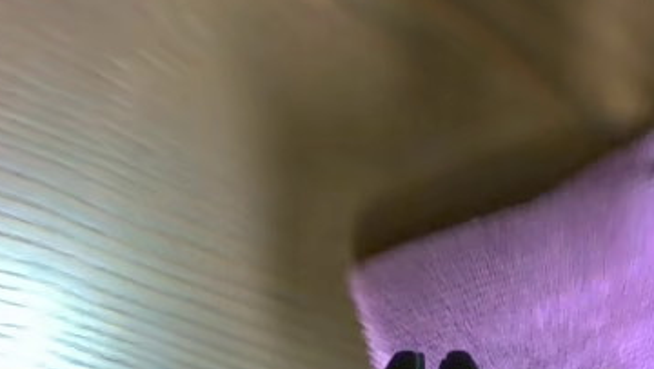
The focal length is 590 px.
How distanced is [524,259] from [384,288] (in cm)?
4.5

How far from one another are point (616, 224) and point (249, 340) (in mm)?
120

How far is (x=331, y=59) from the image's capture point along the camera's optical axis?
6.80 inches

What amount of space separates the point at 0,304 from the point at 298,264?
7.3 cm

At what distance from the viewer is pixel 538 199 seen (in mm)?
186

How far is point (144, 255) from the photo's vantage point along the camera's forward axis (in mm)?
166

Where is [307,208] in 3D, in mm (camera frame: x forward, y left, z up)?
(173, 5, -7)

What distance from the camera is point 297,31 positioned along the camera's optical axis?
0.171m

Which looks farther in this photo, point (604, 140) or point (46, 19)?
point (604, 140)

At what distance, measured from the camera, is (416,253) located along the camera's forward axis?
0.583 feet

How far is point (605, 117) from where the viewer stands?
0.190m

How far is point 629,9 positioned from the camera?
190mm

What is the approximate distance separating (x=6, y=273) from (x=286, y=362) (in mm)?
74

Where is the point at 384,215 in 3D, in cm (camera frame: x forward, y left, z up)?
(17.7, -1.8, -0.9)

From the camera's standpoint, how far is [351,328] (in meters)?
0.177

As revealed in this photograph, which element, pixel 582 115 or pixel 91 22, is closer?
pixel 91 22

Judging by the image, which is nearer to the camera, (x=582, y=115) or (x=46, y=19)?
(x=46, y=19)

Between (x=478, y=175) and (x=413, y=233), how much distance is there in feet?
0.092

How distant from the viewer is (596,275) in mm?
180

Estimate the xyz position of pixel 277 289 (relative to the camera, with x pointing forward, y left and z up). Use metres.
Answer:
(0.173, 0.013, -0.030)

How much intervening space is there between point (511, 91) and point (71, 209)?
0.130 metres
